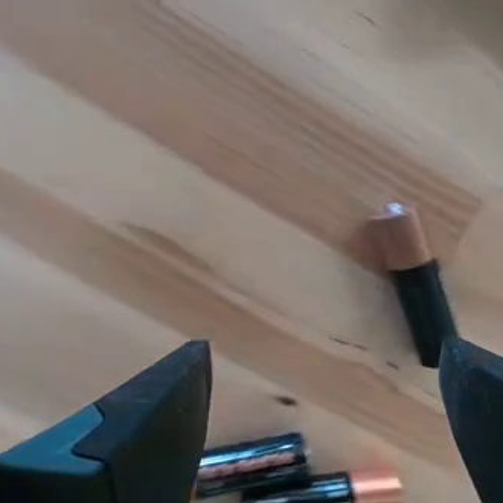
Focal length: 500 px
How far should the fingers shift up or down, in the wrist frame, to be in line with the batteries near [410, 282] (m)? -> 0.001 m up
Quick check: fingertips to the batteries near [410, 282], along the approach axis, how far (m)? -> 0.043 m
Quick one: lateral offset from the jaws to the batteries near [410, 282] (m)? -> 0.027 m to the right
